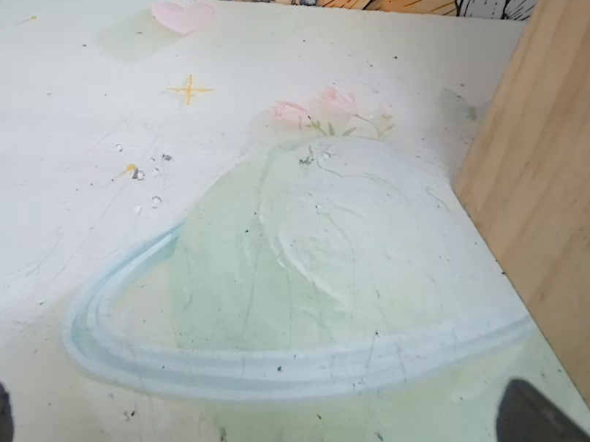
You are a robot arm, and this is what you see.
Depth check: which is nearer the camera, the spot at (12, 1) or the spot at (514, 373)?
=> spot at (514, 373)
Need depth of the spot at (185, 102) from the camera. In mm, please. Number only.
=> 310
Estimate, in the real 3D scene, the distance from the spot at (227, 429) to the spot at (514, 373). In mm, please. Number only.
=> 123
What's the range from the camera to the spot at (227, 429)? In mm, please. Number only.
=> 199
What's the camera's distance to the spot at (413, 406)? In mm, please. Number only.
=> 215
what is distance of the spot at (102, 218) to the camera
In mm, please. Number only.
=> 247
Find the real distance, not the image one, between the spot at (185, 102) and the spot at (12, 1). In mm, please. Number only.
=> 184
